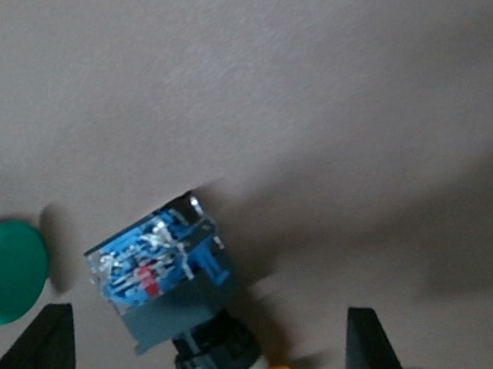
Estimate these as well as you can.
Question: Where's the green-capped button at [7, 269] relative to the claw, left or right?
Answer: left

